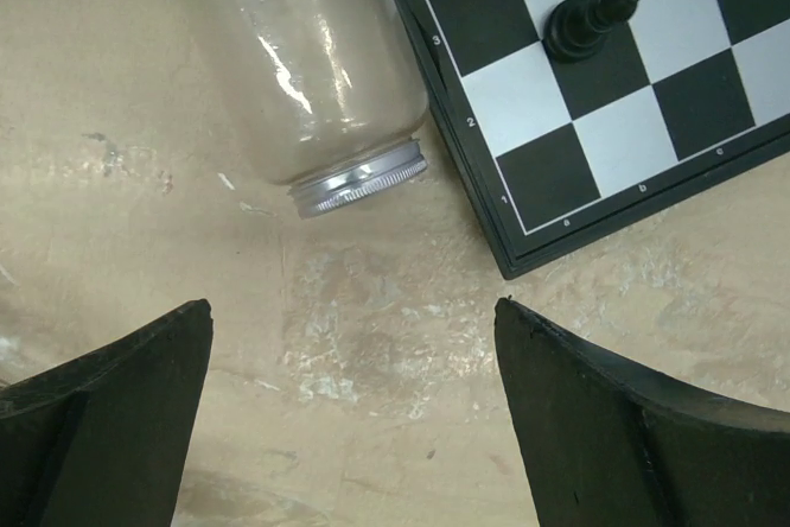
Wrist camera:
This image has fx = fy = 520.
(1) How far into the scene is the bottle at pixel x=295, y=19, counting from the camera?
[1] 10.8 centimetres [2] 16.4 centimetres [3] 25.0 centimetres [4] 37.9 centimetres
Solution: [2] 16.4 centimetres
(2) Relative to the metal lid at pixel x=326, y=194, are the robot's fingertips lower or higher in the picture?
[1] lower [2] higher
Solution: [1] lower
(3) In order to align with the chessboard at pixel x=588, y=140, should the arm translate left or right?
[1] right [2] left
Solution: [1] right
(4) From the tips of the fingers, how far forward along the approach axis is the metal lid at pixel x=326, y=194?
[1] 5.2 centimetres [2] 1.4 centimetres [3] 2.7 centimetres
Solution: [1] 5.2 centimetres
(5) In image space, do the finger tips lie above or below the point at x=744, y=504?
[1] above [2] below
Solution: [1] above
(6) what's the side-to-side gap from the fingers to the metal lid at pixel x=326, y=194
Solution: 0.8 centimetres left
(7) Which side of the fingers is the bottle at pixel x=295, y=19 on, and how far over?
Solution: 1.7 centimetres left
